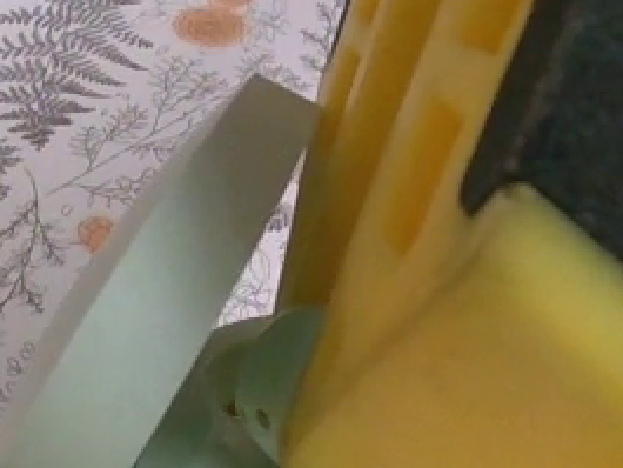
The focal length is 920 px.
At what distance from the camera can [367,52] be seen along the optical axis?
0.080 m

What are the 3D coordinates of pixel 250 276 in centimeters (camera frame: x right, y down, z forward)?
(-2.5, 1.7, 37.7)

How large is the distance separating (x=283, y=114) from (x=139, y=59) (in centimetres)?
42.3

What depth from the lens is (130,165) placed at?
42.1 centimetres

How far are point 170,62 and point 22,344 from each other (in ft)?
0.655

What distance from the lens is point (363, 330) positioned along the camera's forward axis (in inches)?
2.20

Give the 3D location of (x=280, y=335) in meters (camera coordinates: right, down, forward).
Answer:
(-0.003, 0.009, 0.080)

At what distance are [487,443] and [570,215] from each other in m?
0.017

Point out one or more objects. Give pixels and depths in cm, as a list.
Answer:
- lid (132, 335): 6.1 cm

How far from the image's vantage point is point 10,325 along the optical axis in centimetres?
34.6

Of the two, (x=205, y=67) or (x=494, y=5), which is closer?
(x=494, y=5)

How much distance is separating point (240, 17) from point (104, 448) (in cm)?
48.5

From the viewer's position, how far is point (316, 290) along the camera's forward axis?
83 millimetres

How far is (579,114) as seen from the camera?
0.131 feet

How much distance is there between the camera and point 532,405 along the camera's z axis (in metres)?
0.048

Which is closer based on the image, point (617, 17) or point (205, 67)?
point (617, 17)

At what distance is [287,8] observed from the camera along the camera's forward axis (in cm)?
53.9

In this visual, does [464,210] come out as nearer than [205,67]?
Yes
